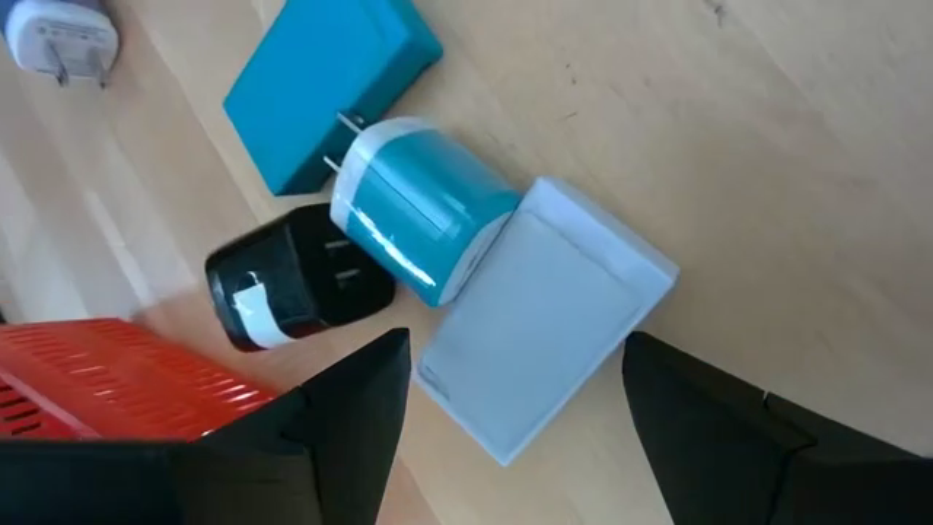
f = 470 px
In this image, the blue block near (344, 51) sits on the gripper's left.
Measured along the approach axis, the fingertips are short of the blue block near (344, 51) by 1.4 inches.
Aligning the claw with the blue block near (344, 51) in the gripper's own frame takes 1.7 inches left and 2.6 inches up.
